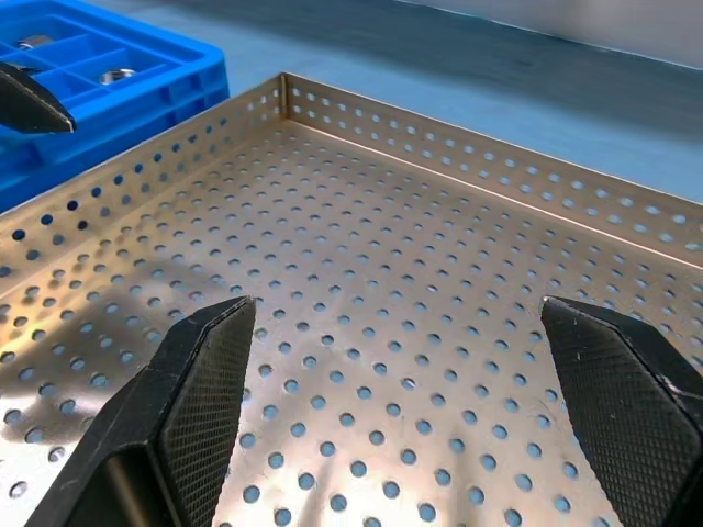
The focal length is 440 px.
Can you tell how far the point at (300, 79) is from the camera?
Around 34.5 centimetres.
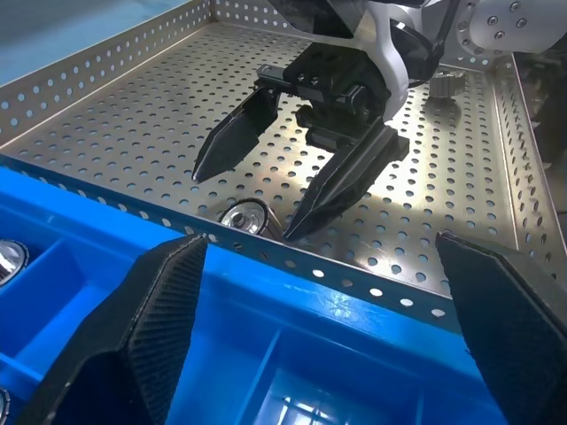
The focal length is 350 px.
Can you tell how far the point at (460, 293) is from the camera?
Around 8.8 centimetres.
